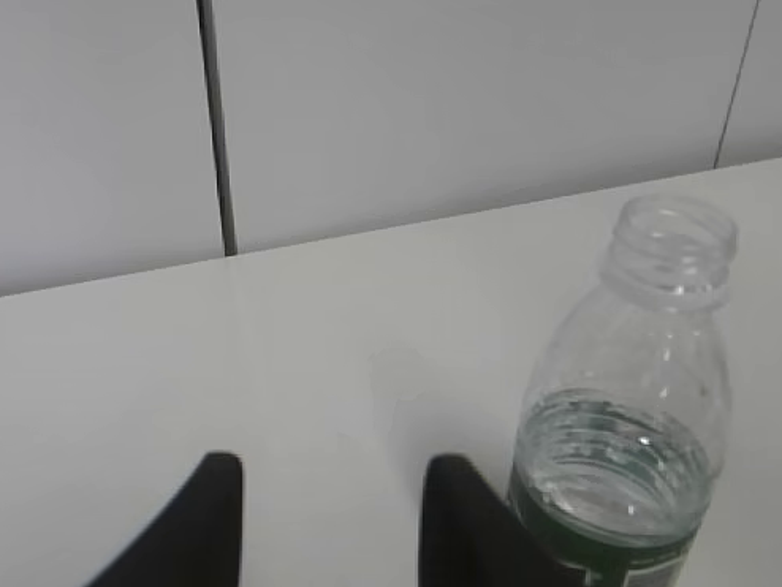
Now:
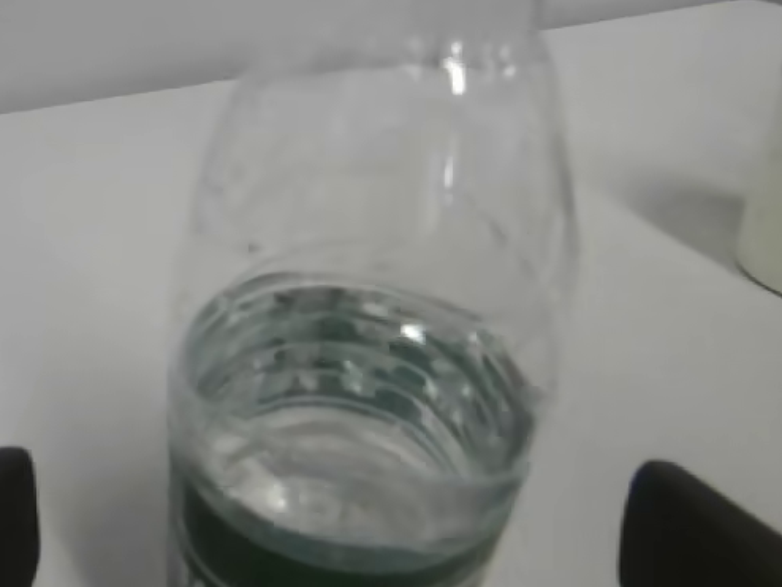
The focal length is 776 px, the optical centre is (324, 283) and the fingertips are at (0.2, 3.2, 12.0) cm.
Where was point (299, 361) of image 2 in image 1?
[581, 439]
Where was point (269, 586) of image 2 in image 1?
[563, 544]
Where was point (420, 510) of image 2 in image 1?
[645, 520]
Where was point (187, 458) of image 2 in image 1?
[523, 474]
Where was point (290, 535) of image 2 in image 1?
[576, 520]
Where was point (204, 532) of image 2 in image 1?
[529, 511]
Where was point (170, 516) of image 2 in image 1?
[507, 495]
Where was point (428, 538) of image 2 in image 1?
[648, 534]
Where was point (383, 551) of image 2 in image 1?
[623, 536]
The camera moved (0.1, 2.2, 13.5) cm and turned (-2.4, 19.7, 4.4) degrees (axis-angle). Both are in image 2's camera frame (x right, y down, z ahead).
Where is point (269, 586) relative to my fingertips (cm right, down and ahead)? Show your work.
In image 1: (563, 544)
Lens distortion: small
Without the rotation = (563, 544) rotated by (2.4, -19.7, -4.4) degrees = (305, 489)
Parallax in y = 489 - 586 = -97 px
Pixels from centre = 489 - 283 = 206 px
Depth = (focal length * move down - pixels from centre * move ahead) / parallax = (776 * 2.2 - 206 * 13.5) / (-97) = (1707.2 - 2781) / (-97) = -1073.8 / (-97) = 11.1 cm
Right of the camera = (x - centre x) * depth / focal length = (269 - 324) * 11.1 / 776 = -0.8 cm
Down from the camera = (y - centre y) * depth / focal length = (586 - 283) * 11.1 / 776 = 4.3 cm
Offset = (right, down, depth) - fingertips = (-0.8, 4.3, 11.1) - (0.2, 3.2, 12.0) = (-1.0, 1.1, -0.9) cm
Is that point where the fingertips would close? yes
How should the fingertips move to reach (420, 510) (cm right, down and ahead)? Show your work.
In image 1: (645, 520)
Lens distortion: small
Without the rotation = (645, 520) rotated by (2.4, -19.7, -4.4) degrees = (374, 455)
Parallax in y = 455 - 510 = -55 px
Pixels from centre = 455 - 283 = 172 px
Depth = (focal length * move down - pixels from centre * move ahead) / parallax = (776 * 2.2 - 172 * 13.5) / (-55) = (1707.2 - 2322) / (-55) = -614.8 / (-55) = 11.2 cm
Right of the camera = (x - centre x) * depth / focal length = (420 - 324) * 11.2 / 776 = 1.4 cm
Down from the camera = (y - centre y) * depth / focal length = (510 - 283) * 11.2 / 776 = 3.3 cm
Offset = (right, down, depth) - fingertips = (1.4, 3.3, 11.2) - (0.2, 3.2, 12.0) = (1.2, 0.1, -0.8) cm
Is that point where the fingertips would close? yes
